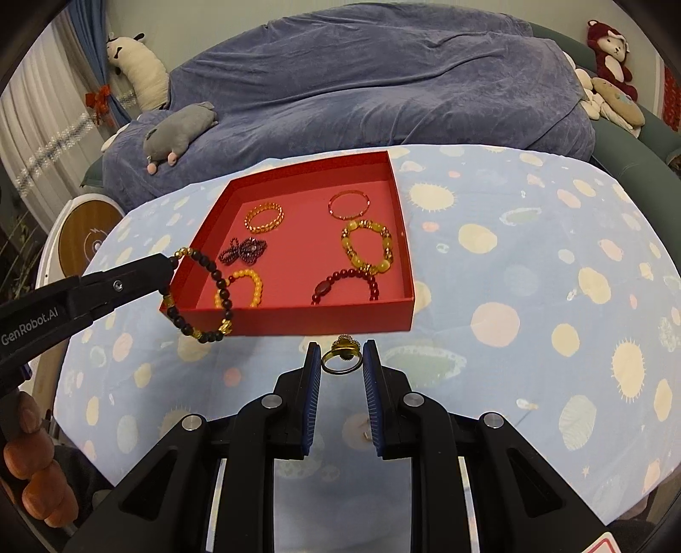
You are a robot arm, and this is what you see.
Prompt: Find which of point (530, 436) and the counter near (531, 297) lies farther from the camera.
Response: counter near (531, 297)

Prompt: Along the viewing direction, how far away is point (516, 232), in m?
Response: 0.258

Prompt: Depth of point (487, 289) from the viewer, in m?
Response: 0.223

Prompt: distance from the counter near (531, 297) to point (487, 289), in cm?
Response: 4.9

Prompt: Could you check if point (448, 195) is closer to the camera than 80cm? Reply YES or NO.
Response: YES

